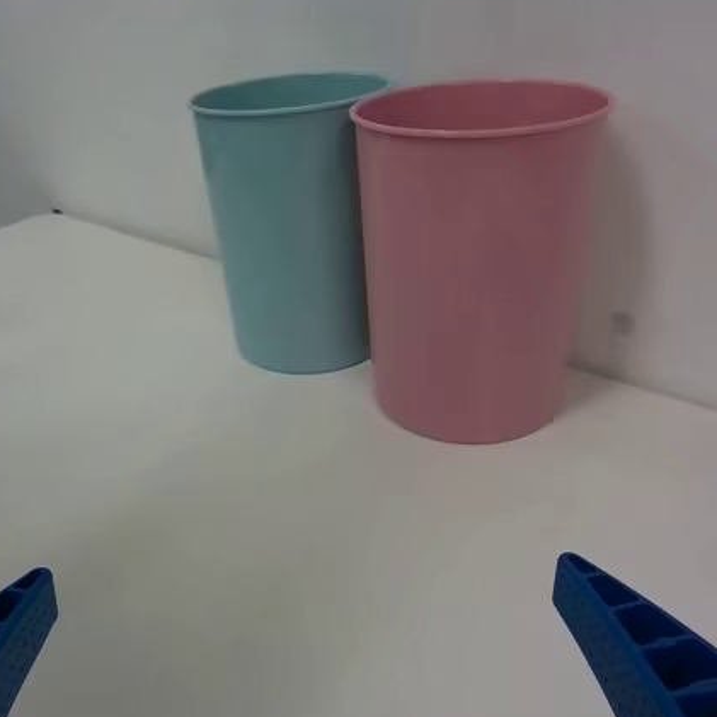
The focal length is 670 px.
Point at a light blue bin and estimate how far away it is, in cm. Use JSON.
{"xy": [285, 225], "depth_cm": 51.3}
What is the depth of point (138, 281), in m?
0.796
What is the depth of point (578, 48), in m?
0.452
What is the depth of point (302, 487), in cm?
46.5
